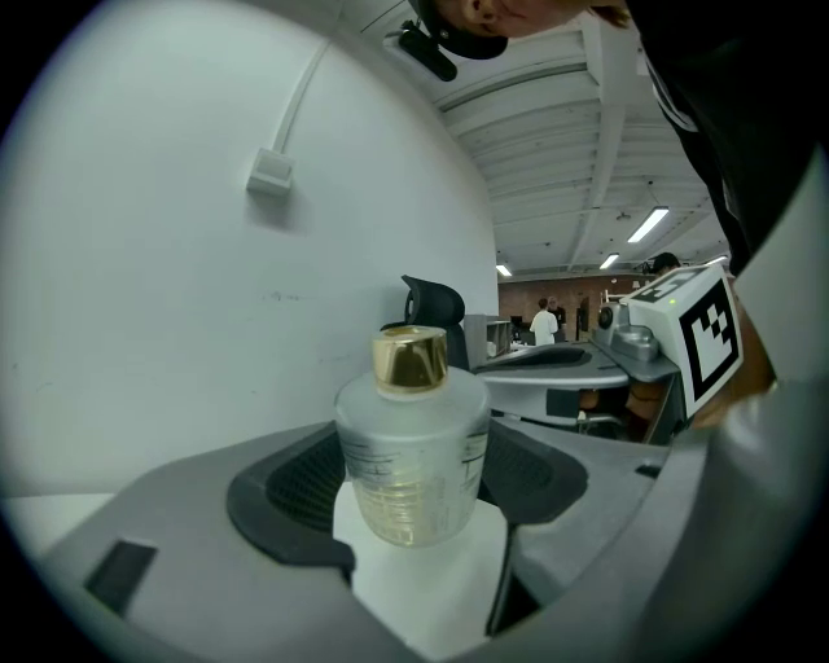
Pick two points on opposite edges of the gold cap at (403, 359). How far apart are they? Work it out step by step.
True size: about 2.6 cm
Opposite edges: (374, 361), (446, 357)
Apparent size = sqrt((446 - 374)^2 + (361 - 357)^2) = 72 px
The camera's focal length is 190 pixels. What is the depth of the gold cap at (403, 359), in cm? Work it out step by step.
Depth = focal length * true size / apparent size = 190 * 2.6 / 72 = 6.9 cm
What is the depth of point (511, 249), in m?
3.39
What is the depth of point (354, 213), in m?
0.44
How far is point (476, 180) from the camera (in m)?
1.21
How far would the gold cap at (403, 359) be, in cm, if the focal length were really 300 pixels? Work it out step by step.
Depth = focal length * true size / apparent size = 300 * 2.6 / 72 = 10.8 cm
